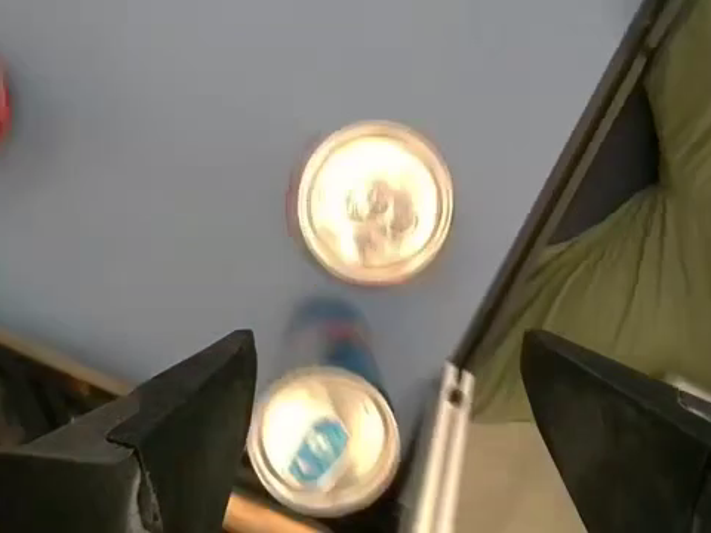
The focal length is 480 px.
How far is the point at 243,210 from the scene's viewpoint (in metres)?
0.295

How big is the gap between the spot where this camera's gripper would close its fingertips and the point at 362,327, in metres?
0.212

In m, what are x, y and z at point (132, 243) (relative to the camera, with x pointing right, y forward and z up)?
(-0.136, 0.289, 0.014)

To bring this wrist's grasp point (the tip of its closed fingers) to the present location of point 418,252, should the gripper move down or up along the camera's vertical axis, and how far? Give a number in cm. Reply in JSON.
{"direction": "up", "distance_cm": 2.6}

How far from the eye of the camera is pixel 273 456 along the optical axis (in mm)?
176

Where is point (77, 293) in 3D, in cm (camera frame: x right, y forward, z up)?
(-17.1, 29.0, -1.7)

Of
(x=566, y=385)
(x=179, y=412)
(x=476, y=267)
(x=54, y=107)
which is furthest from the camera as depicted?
(x=476, y=267)

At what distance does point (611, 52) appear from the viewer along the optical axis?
30.9 centimetres

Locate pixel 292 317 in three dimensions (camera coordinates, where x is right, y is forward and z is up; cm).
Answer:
(-4.1, 31.2, -3.3)

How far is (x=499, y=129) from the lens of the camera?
0.308 metres

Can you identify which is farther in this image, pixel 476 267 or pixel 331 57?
pixel 476 267

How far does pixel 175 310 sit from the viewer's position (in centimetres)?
30.0

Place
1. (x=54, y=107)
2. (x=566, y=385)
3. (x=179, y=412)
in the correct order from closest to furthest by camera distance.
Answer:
(x=179, y=412) → (x=566, y=385) → (x=54, y=107)

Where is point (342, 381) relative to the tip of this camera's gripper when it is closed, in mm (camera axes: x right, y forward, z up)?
(-12, 70, -23)

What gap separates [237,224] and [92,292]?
9.9 cm

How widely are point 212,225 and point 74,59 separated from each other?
119 mm

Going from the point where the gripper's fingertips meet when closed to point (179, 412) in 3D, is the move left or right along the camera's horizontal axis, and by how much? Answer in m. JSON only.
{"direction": "left", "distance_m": 0.033}

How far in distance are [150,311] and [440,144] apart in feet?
0.693

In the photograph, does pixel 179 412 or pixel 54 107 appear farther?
pixel 54 107

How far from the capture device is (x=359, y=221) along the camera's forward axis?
18.1 cm

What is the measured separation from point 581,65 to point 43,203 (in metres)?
0.342

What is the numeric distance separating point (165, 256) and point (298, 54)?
146 millimetres

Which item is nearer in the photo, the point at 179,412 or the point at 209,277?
the point at 179,412

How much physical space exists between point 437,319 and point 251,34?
0.212 meters

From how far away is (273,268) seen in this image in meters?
0.304

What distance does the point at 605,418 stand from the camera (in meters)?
0.077

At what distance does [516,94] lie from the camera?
1.002ft
